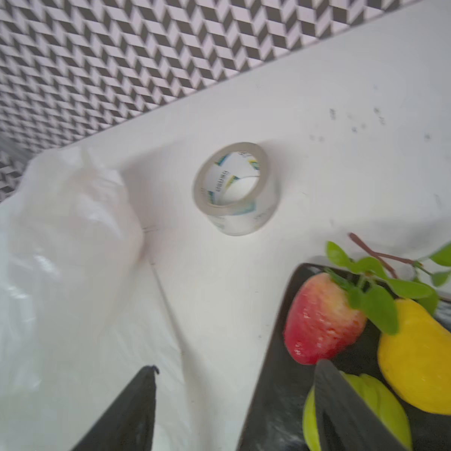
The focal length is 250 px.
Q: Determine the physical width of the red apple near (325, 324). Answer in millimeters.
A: The red apple near (325, 324): about 59 millimeters.
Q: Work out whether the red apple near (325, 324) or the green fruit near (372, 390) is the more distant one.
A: It's the red apple.
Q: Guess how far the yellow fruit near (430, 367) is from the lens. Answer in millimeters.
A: 152 millimeters.
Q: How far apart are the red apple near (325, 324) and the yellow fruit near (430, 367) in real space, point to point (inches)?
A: approx 2.4 inches
